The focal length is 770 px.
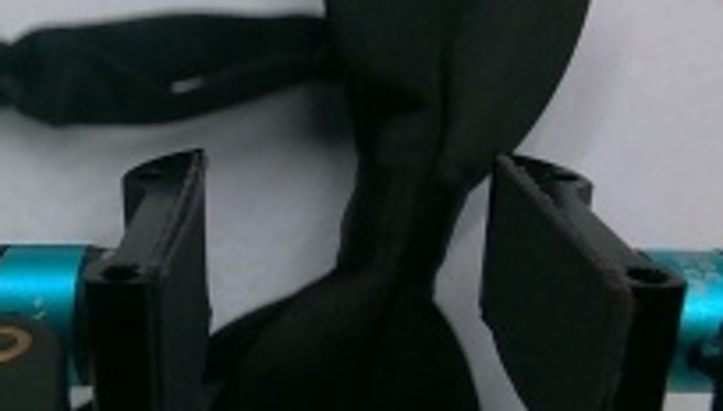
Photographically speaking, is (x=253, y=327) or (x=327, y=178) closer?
(x=253, y=327)

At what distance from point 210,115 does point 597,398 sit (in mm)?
81

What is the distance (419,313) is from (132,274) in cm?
3.6

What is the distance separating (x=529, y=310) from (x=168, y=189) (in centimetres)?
4.3

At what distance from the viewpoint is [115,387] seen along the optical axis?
7.0cm

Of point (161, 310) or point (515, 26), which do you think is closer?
point (161, 310)

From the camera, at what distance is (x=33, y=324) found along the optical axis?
6.7cm

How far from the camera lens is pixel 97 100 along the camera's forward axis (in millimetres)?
106

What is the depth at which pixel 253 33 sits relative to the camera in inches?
4.00

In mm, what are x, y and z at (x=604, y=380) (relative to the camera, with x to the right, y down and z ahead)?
(22, 16, 74)

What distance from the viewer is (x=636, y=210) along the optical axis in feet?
0.43

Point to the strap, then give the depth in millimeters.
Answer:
(54, 72), 104 millimeters

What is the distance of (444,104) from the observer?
9.8 centimetres

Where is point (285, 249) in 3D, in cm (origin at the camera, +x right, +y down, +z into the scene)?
(-1.3, 0.7, 12.6)

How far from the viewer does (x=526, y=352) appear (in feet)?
0.30

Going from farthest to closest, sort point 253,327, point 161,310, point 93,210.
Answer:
point 93,210
point 253,327
point 161,310

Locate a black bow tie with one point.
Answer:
(409,285)

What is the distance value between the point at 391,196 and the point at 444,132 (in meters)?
0.01

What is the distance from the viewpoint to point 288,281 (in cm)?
12.4
